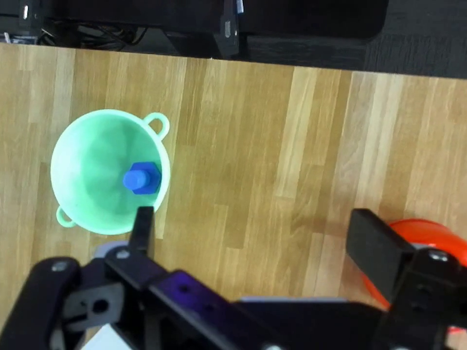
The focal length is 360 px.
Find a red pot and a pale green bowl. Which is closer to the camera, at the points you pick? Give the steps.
Red pot: pixel (435, 234), depth ≈ 36.5 cm
Pale green bowl: pixel (89, 161), depth ≈ 49.6 cm
Compare the depths: 36.5 < 49.6
Answer: red pot
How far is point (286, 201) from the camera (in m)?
0.460
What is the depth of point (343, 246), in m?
0.454
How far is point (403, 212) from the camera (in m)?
0.432
